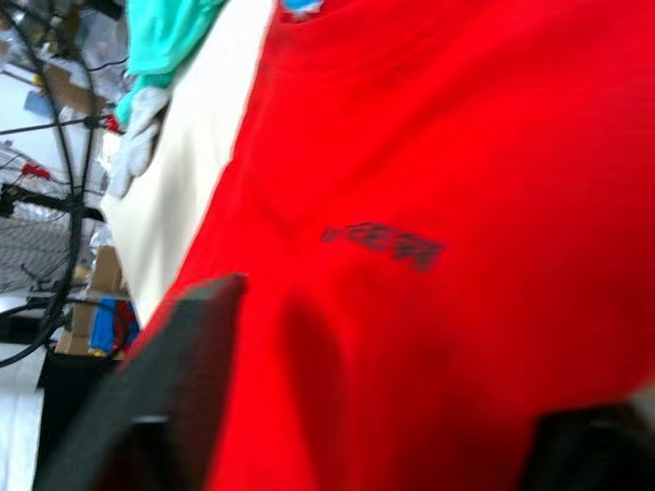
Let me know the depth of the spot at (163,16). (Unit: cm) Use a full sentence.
The z-distance from the camera to the spot at (163,16) is 39.8 cm.
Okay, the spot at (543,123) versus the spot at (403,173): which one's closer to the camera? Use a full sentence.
Between the spot at (543,123) and the spot at (403,173), the lens is nearest to the spot at (543,123).
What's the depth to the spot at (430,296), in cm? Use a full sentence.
The scene depth at the spot at (430,296) is 10.6 cm.
